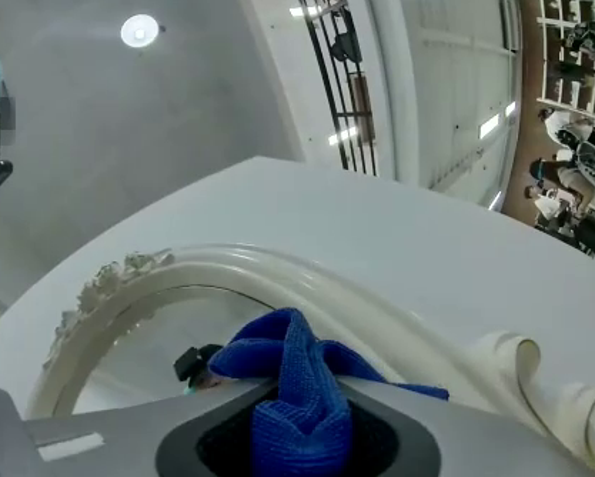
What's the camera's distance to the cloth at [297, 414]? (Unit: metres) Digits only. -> 0.06
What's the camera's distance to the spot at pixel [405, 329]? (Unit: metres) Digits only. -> 0.12
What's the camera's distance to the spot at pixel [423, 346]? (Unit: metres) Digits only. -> 0.11
